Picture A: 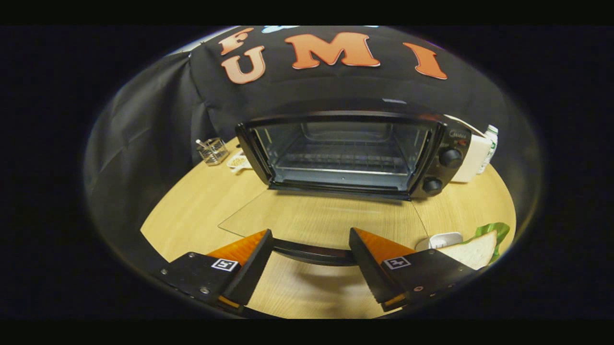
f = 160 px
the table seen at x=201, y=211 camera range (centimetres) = 40
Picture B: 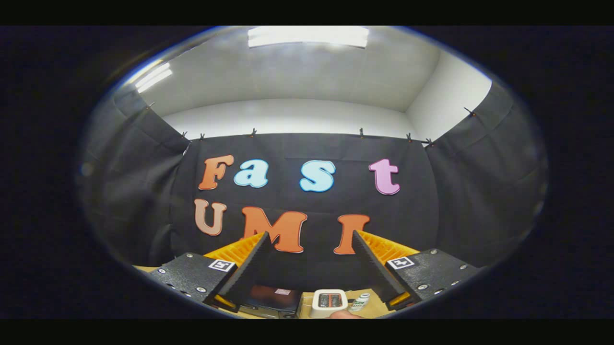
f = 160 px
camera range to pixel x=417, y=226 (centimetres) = 68
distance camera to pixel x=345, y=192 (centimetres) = 78
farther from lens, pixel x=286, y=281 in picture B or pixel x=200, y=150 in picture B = pixel x=200, y=150 in picture B
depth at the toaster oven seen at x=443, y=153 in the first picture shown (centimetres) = 16
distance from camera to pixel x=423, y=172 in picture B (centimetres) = 80
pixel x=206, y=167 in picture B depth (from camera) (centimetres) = 91
